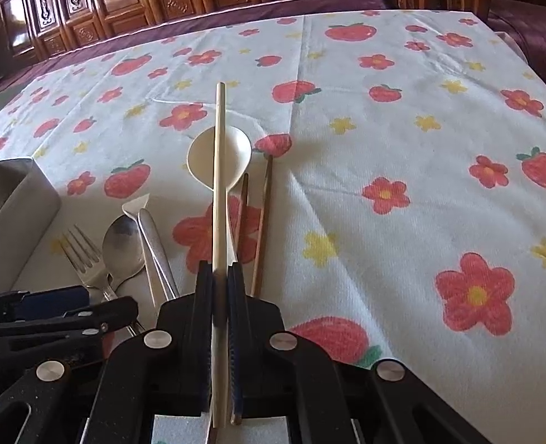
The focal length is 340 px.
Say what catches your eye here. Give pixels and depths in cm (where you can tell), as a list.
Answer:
- cream chopstick [218, 169]
- white cloth [416, 146]: 26.7 cm

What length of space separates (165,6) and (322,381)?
1406 millimetres

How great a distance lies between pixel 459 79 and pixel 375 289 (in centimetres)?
28.0

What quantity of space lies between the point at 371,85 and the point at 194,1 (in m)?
1.069

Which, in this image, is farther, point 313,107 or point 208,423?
point 313,107

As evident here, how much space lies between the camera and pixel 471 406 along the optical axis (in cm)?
13.8

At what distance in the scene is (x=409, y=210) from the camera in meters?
0.228

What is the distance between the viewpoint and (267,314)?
0.323ft

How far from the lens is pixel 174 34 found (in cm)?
95.7

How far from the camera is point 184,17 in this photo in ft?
3.648

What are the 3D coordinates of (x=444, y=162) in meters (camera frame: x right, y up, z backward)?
(0.140, 0.044, -0.250)

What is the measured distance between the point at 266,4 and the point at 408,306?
3.640 feet

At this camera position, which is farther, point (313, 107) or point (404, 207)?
point (313, 107)

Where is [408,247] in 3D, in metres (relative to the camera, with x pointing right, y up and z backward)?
(0.088, -0.018, -0.209)

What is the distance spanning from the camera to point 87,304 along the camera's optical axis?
0.203 meters

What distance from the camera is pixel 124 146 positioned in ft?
1.130

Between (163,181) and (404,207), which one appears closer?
(404,207)

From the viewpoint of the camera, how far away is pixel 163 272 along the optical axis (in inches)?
8.58
